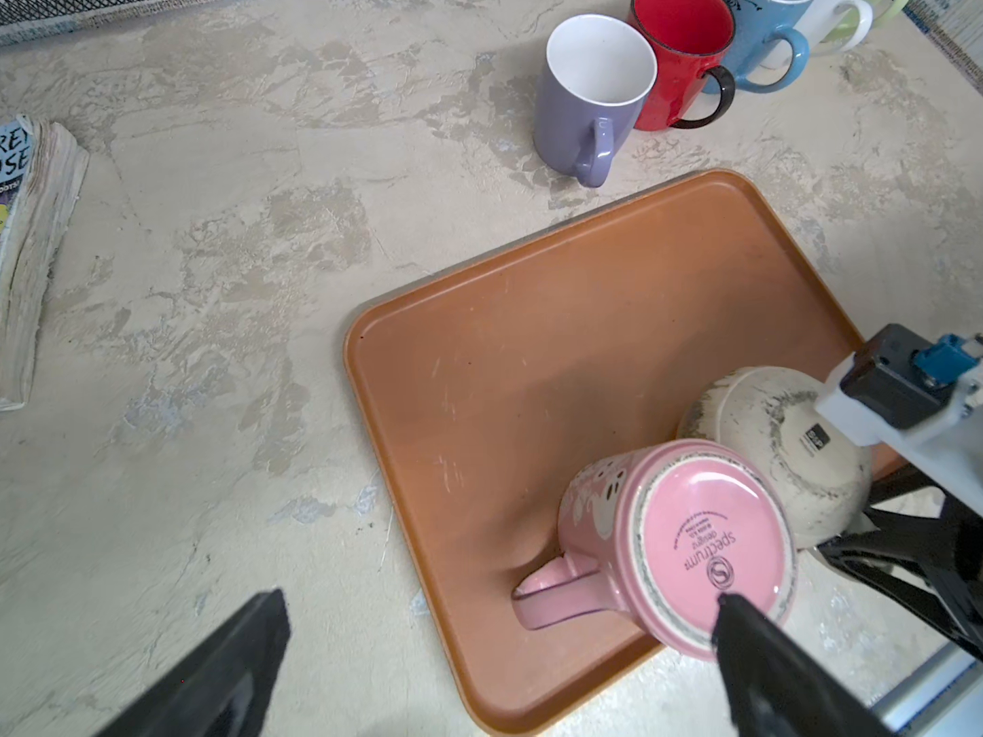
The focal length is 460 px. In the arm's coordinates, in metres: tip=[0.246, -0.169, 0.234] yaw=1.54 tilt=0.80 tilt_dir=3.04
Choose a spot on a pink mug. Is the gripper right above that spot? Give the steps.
Pink mug: at (707, 542)
Going straight down, the gripper lands at: (467, 516)
Offset right in the picture ~ 0.104 m
Offset up in the picture ~ -0.006 m
Picture right, in the arm's axes = (cos(yaw), sin(yaw)) = (cos(1.54), sin(1.54)) = (0.031, 1.000)
Picture up, in the arm's axes = (-sin(yaw), cos(yaw)) = (-1.000, 0.031)
Move = offset right * picture right + offset up * picture up = 0.104 * (0.031, 1.000) + (-0.006) * (-1.000, 0.031) = (0.009, 0.104) m
New position = tip + move = (0.246, -0.169) + (0.009, 0.104) = (0.255, -0.065) m
Length of the move = sqrt(0.009**2 + 0.104**2) = 0.104 m
Lined up (within 0.02 m)? 0.104 >= 0.02, so no
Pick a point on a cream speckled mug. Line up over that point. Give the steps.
Cream speckled mug: at (770, 437)
Going straight down, the gripper lands at: (467, 516)
Offset right in the picture ~ 0.167 m
Offset up in the picture ~ 0.041 m
Picture right, in the arm's axes = (cos(yaw), sin(yaw)) = (cos(1.54), sin(1.54)) = (0.031, 1.000)
Picture up, in the arm's axes = (-sin(yaw), cos(yaw)) = (-1.000, 0.031)
Move = offset right * picture right + offset up * picture up = 0.167 * (0.031, 1.000) + 0.041 * (-1.000, 0.031) = (-0.036, 0.168) m
New position = tip + move = (0.246, -0.169) + (-0.036, 0.168) = (0.210, -0.001) m
Length of the move = sqrt((-0.036)**2 + 0.168**2) = 0.172 m
Lined up to begin with (within 0.02 m)? 0.172 >= 0.02, so no
